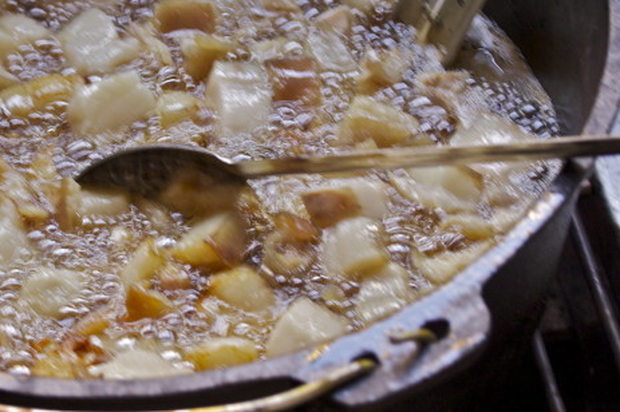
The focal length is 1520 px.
- Is the pale white fat cube seen at (137, 365) nearer the camera than the pot handle seen at (410, 345), or is it the reverse?
= pot handle
- Can you measure the pale white fat cube seen at (137, 365) to the pot handle seen at (410, 345), in inches? A rough figure will do. Digits only.
= 4
- Whats the length of the pot handle seen at (410, 345)
In inches, please. A rough figure will do. Digits only.
= 2
